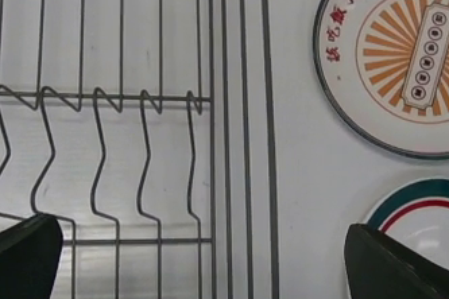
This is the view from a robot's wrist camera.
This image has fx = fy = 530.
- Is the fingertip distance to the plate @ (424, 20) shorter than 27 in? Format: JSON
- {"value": true}
